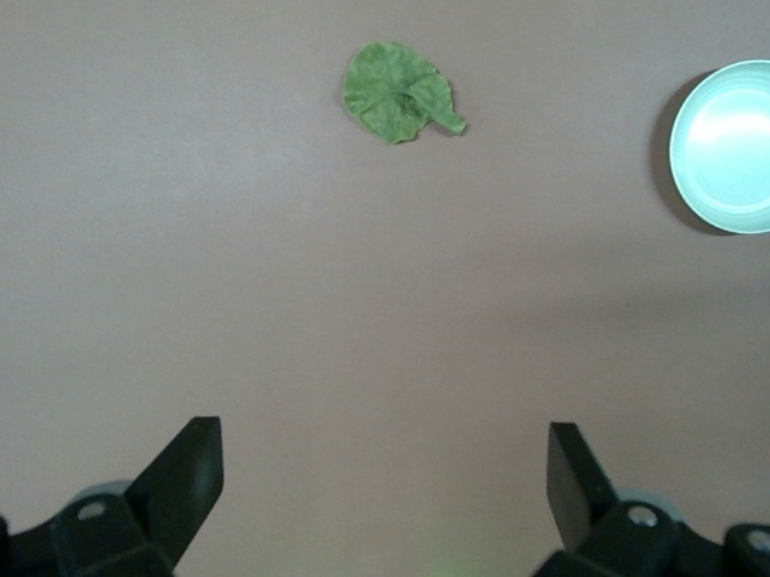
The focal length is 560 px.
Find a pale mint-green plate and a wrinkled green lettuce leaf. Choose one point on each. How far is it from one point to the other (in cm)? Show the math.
Pale mint-green plate: pixel (754, 133), depth: about 65.3 cm
Wrinkled green lettuce leaf: pixel (395, 90), depth: about 63.8 cm
Gap in the image plane: about 42.8 cm
Depth gap = 65.3 - 63.8 = 1.5 cm
Total distance = sqrt(gap in the image plane^2 + depth gap^2) = sqrt(42.8^2 + 1.5^2) = 42.8 cm
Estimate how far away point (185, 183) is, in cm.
65.4
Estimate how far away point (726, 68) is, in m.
0.624
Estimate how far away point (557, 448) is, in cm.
14.0
